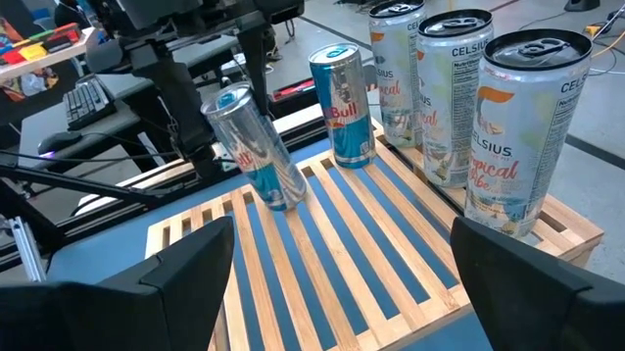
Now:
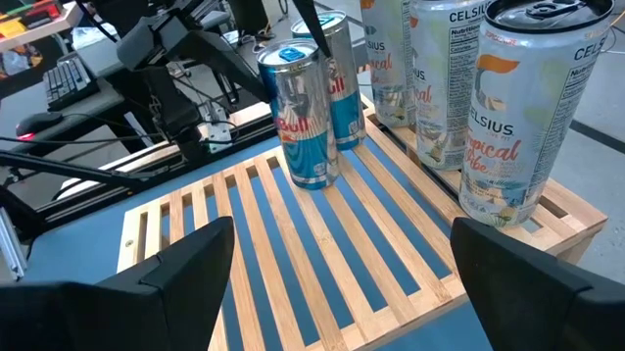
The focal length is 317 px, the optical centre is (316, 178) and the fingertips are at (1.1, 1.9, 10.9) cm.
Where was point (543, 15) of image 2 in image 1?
[533, 54]
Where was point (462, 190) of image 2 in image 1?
[467, 206]
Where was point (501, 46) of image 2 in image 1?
[497, 80]
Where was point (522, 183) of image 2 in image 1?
[522, 199]
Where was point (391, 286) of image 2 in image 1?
[402, 296]
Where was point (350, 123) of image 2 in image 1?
[361, 143]
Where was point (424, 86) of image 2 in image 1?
[430, 111]
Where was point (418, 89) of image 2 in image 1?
[425, 114]
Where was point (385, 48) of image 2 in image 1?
[393, 76]
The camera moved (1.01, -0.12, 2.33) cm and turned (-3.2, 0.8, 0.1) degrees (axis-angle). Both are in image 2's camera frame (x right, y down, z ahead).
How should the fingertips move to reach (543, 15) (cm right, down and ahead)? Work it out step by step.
Same point in image 1: (533, 54)
Lens distortion: small
Without the rotation = (533, 54) rotated by (3.2, -0.8, -0.1) degrees = (531, 34)
Shift in y = 34 - 15 = 19 px
Pixels from centre = 34 - 178 = -144 px
Depth = (focal length * move down - pixels from centre * move ahead) / shift = (317 * (-0.12) - (-144) * 2.33) / 19 = (-38.04 - (-335.52)) / 19 = 297.48 / 19 = 15.7 cm
Right of the camera ≈ 11.4 cm
Down from the camera ≈ -8.2 cm
Offset = (right, down, depth) - fingertips = (11.4, -8.2, 15.7) - (1.1, 1.9, 10.9) = (10.3, -10.1, 4.8) cm
Between the fingers? no
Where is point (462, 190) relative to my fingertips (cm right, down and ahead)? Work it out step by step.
Same point in image 1: (467, 206)
Lens distortion: small
Without the rotation = (467, 206) rotated by (3.2, -0.8, -0.1) degrees = (461, 188)
Shift in y = 188 - 190 = -2 px, too small to triangulate
Depth ≈ 25.5 cm
Right of the camera = (x - centre x) * depth / focal length = (462 - 316) * 25.5 / 317 = 11.7 cm
Down from the camera = (y - centre y) * depth / focal length = (190 - 178) * 25.5 / 317 = 1.0 cm
Offset = (right, down, depth) - fingertips = (11.7, 1.0, 25.5) - (1.1, 1.9, 10.9) = (10.6, -0.9, 14.6) cm
Between the fingers? no
